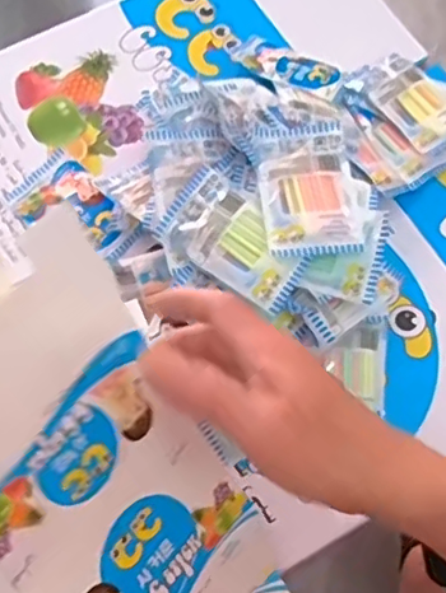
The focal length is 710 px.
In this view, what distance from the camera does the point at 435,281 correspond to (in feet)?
1.81

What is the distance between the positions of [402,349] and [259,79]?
0.826 feet

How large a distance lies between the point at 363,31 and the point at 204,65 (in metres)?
0.14

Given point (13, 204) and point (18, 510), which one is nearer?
point (18, 510)

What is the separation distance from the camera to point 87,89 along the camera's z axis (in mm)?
631

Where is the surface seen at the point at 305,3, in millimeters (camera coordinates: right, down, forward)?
(72, -252, 641)

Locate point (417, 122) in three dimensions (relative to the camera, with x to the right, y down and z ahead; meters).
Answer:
(0.159, -0.140, 0.592)

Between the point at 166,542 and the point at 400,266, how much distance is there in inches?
11.33

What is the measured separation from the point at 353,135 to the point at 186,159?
141mm

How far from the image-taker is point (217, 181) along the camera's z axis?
0.51m

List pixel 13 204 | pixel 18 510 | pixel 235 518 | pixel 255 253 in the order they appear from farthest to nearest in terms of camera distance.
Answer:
pixel 13 204
pixel 255 253
pixel 235 518
pixel 18 510

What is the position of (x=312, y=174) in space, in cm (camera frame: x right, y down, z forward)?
(6.3, -8.3, 50.1)

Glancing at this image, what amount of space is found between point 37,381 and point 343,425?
0.15 meters

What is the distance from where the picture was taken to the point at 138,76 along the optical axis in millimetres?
635

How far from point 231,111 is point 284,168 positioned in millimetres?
65

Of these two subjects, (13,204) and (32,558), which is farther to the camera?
(13,204)

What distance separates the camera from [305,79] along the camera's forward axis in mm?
603

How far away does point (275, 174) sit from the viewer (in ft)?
1.65

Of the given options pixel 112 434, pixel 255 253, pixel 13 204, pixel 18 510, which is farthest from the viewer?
pixel 13 204

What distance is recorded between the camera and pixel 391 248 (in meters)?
0.56

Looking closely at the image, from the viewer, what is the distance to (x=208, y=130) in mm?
528

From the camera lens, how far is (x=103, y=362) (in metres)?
0.36
